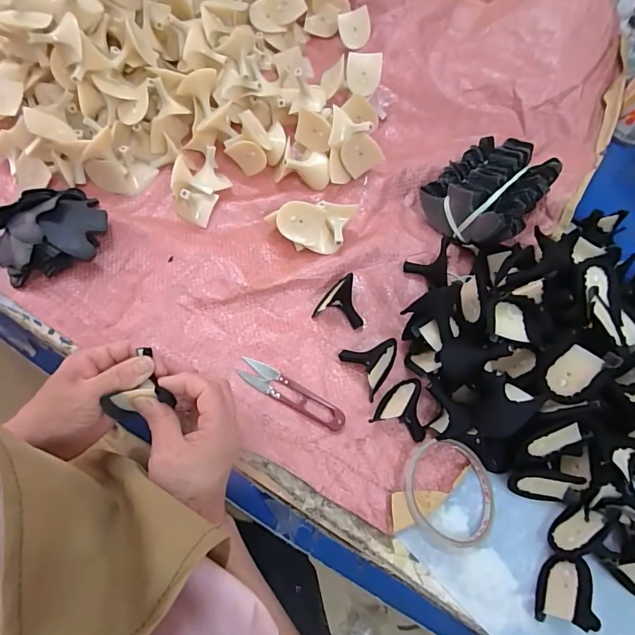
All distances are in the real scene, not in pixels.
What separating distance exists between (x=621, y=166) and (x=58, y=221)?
0.682 metres

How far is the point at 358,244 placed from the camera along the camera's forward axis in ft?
1.543

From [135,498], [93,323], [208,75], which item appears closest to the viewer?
[135,498]

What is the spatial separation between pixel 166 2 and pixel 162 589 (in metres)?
0.639

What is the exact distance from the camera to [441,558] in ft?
1.193

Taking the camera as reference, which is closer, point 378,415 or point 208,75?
point 378,415

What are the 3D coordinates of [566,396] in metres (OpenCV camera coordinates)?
(0.201, 0.064, 0.344)

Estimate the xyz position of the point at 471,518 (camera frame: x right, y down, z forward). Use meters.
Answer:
(0.138, 0.181, 0.379)

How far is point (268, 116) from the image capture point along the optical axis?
0.567 meters

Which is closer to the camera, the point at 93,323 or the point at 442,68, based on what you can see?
the point at 93,323

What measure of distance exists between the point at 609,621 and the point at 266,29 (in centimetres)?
76.3

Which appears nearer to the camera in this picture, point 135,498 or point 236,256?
point 135,498

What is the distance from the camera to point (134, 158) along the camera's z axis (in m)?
0.515

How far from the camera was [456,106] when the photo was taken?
0.584m

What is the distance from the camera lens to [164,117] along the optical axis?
0.498m

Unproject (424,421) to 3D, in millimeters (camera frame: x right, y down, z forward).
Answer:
(104, 103, 414)

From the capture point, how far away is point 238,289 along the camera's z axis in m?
0.446

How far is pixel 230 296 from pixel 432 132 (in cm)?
33.9

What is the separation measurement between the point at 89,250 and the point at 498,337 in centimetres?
40.8

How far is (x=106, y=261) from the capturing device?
1.523 ft

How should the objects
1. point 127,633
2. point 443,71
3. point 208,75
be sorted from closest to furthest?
point 127,633, point 208,75, point 443,71

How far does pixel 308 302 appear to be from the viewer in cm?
45.8

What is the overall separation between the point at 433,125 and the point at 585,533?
1.588 feet
